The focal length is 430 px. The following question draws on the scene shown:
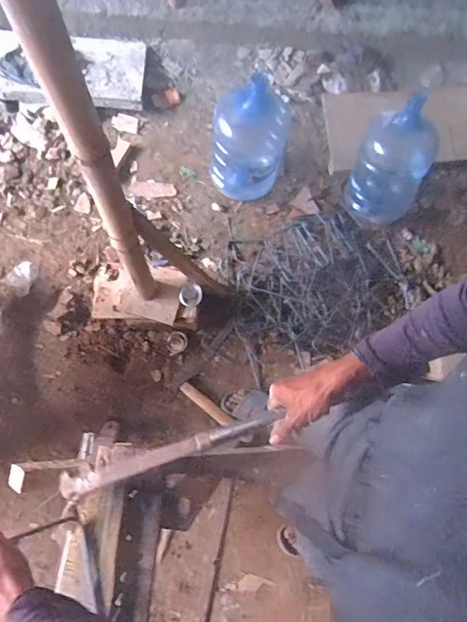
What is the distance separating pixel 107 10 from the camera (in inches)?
79.01

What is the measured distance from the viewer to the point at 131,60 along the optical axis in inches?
80.54

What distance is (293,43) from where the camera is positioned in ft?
6.820

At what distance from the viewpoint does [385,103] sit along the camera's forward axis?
2010 millimetres

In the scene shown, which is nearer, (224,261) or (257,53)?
(224,261)

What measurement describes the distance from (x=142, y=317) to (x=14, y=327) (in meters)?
0.513

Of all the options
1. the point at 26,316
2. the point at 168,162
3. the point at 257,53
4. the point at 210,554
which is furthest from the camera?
the point at 257,53

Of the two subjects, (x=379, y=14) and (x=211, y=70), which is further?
(x=211, y=70)

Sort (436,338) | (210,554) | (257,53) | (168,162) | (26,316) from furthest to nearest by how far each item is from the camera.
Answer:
1. (257,53)
2. (168,162)
3. (26,316)
4. (210,554)
5. (436,338)

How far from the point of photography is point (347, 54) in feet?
6.797

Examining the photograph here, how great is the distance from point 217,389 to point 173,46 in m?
1.650

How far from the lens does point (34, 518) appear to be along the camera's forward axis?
1.366 meters

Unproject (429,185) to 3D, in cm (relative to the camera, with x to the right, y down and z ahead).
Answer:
(94.3, -60.6, 207.3)

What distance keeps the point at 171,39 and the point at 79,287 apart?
130.7 cm

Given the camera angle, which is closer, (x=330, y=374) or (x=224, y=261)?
(x=330, y=374)

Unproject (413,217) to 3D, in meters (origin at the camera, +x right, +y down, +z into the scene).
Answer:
(0.887, -0.459, 2.111)

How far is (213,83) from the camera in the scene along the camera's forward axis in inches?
83.14

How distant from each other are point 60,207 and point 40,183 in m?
0.151

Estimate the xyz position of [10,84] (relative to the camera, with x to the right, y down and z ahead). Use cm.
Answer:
(-100.9, -102.4, 196.6)

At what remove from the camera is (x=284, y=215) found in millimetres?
1965

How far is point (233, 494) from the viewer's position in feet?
4.875

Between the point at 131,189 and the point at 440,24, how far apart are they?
5.800ft

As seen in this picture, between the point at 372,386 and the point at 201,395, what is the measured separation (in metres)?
1.009
